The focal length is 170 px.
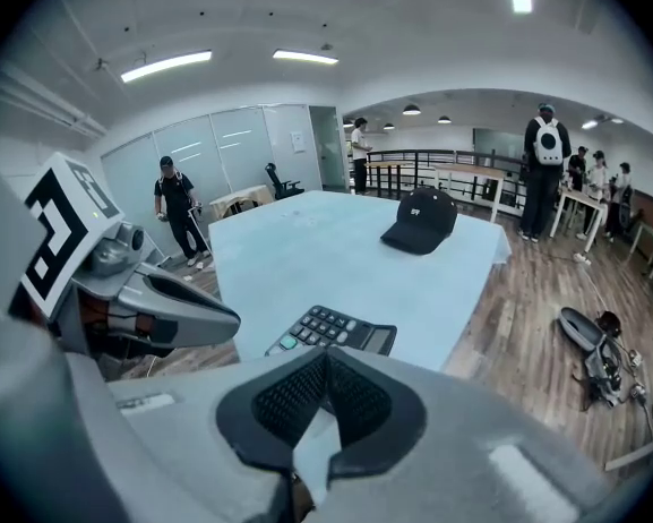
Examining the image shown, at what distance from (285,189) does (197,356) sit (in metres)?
3.093

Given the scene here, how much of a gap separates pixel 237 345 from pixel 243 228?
0.611m

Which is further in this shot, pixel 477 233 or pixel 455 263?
pixel 477 233

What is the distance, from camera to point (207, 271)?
6.650 feet

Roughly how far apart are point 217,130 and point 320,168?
2.959 meters

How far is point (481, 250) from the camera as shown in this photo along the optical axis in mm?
341

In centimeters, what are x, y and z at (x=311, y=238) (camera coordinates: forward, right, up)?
(52.0, -4.5, 7.2)

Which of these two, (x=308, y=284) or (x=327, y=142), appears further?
(x=327, y=142)

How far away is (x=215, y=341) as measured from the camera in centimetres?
12.6

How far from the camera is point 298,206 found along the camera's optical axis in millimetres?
883

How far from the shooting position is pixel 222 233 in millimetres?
708

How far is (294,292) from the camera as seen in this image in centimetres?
32.3

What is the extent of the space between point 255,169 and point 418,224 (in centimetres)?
353.6

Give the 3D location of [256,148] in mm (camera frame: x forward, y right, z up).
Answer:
(2844, -1379, 2212)

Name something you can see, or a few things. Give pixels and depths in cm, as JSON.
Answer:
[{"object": "calculator", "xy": [334, 332], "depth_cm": 21.2}, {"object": "black cap", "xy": [423, 220], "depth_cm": 38.1}]

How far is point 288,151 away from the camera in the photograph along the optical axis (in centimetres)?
322.1

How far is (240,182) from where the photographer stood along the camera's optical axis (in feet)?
9.590

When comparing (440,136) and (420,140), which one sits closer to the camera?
(440,136)
